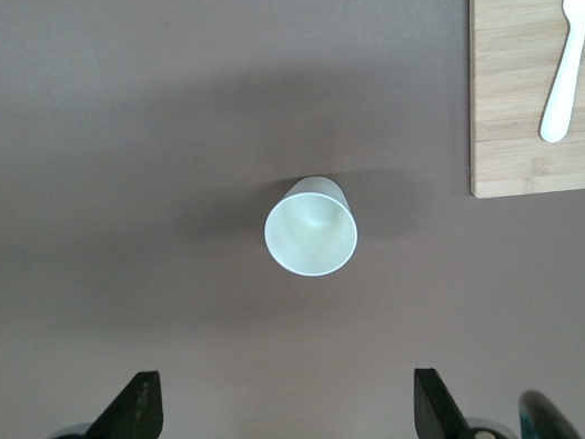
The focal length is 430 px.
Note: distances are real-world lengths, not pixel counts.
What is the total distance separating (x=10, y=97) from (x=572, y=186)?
1.771ft

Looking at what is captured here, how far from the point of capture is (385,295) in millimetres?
463

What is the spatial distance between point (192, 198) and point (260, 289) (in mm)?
124

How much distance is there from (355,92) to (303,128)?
58mm

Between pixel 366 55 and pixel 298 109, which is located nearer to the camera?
pixel 366 55

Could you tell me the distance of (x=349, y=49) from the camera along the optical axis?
0.374 meters

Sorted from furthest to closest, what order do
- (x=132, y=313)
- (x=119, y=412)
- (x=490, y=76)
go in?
(x=132, y=313) > (x=490, y=76) > (x=119, y=412)

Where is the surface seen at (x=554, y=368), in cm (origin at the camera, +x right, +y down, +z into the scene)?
(30.1, 17.1, 47.4)

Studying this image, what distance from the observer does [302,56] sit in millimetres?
381

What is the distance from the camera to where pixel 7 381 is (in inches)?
22.56

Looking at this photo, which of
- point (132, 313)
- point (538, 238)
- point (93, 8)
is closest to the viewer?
point (93, 8)

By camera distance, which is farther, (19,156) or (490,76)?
(19,156)

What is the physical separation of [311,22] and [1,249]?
1.371ft

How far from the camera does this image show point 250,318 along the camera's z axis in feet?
1.619

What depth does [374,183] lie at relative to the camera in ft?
1.370

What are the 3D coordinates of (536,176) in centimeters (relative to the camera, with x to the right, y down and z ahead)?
(22.4, -4.0, 38.0)

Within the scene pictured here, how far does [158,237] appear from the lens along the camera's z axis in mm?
467

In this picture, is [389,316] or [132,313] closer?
[389,316]

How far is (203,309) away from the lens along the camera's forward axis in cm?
49.6

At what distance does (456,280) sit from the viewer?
1.465 feet

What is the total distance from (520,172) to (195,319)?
0.377 m

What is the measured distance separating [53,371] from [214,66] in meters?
0.438

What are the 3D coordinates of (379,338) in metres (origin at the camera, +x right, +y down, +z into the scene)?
(0.099, 0.136, 0.485)
